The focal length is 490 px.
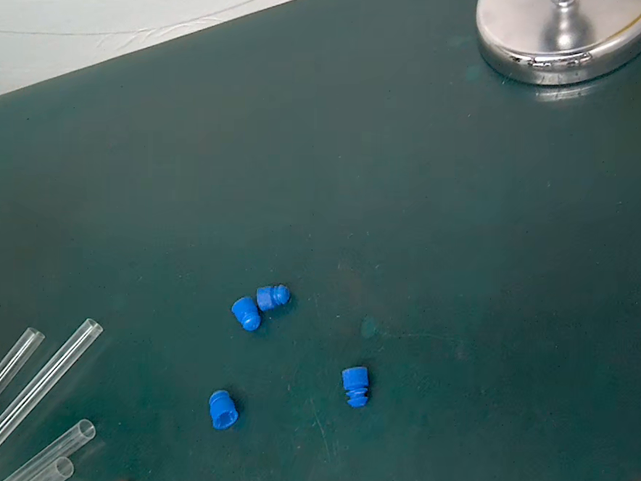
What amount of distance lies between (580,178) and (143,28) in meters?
0.560

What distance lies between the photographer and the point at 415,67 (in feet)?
1.432

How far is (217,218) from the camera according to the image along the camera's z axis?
1.477 ft

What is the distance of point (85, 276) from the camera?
48.8cm

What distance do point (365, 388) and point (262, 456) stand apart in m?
0.080

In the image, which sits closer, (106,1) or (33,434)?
(33,434)

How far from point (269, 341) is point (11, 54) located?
0.599m

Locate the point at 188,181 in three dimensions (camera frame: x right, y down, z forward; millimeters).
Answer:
(-124, -54, 493)

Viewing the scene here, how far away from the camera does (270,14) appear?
0.576 meters

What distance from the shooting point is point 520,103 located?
1.210 ft

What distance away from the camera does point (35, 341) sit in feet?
1.554

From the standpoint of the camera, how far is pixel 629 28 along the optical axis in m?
0.334

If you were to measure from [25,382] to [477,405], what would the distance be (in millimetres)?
384

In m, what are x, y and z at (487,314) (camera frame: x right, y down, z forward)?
(0.109, 0.044, 0.302)

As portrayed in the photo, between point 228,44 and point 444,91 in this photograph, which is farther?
point 228,44

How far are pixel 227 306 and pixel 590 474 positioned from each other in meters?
0.271

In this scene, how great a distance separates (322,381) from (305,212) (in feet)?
0.444

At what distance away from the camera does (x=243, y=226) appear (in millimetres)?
432

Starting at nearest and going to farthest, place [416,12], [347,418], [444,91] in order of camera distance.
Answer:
1. [347,418]
2. [444,91]
3. [416,12]

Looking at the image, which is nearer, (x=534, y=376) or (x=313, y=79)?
(x=534, y=376)

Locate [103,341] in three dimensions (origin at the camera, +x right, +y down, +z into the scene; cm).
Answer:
(-17.9, 7.8, 43.7)

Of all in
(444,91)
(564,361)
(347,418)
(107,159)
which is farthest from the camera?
(107,159)

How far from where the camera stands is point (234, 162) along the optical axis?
0.476 metres
